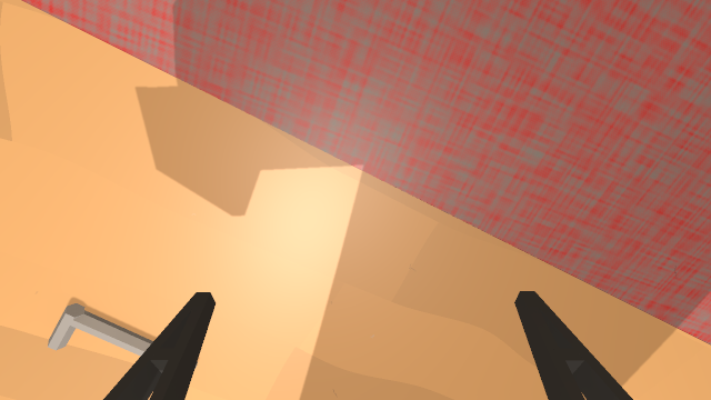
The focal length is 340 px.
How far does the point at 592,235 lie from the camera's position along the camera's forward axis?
0.15m

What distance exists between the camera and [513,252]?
155mm

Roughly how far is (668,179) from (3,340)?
314 mm

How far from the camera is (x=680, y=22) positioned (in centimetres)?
11.8

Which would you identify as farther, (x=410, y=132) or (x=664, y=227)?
(x=664, y=227)

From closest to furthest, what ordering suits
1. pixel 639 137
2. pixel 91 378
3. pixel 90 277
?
pixel 639 137, pixel 90 277, pixel 91 378

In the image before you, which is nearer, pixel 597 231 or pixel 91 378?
pixel 597 231

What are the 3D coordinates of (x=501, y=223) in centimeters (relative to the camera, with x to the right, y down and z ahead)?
(6.3, 1.0, 14.9)

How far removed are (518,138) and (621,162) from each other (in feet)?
0.15

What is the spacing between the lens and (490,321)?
0.564 feet

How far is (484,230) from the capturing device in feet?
0.49

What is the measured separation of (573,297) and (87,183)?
0.726 ft

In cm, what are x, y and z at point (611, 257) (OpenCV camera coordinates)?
(11.8, 2.6, 15.8)

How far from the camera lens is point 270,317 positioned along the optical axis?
0.548 feet

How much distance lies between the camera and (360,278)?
0.521ft

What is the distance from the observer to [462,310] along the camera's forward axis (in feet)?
0.55

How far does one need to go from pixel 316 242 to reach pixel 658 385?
212 millimetres
